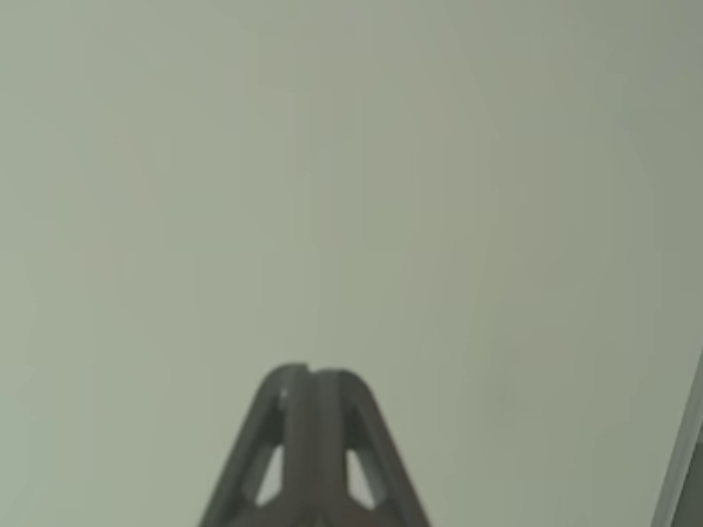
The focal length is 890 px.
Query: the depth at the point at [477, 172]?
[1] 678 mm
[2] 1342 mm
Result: [1]
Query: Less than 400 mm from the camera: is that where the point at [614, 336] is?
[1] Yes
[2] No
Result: [2]
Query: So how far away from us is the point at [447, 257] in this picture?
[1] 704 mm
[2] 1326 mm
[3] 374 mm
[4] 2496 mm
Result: [1]
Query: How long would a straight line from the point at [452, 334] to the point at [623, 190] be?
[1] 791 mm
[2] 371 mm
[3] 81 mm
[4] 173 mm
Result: [4]
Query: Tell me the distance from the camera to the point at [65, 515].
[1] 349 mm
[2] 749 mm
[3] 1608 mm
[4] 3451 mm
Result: [2]
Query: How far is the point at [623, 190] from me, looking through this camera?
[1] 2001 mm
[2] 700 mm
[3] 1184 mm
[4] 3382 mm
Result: [2]
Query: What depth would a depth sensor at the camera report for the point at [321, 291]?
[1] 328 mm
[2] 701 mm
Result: [2]
